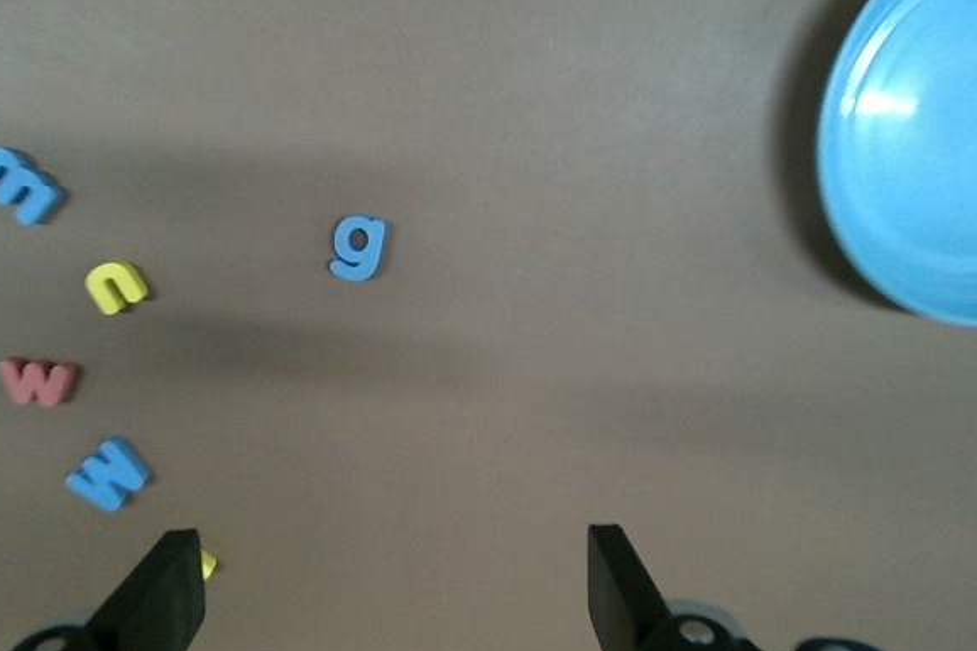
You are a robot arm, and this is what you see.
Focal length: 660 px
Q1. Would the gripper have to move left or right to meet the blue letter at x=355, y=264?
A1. For the blue letter at x=355, y=264, it's left.

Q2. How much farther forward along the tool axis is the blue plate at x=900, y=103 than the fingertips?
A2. I'd say 16.2 cm.

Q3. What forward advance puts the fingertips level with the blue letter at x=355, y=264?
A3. Roughly 17.6 cm ahead of the tips.

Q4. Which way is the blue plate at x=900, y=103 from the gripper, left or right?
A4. The answer is right.

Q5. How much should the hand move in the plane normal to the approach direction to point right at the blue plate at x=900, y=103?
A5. Go 23.3 cm to the right and 13.4 cm up.

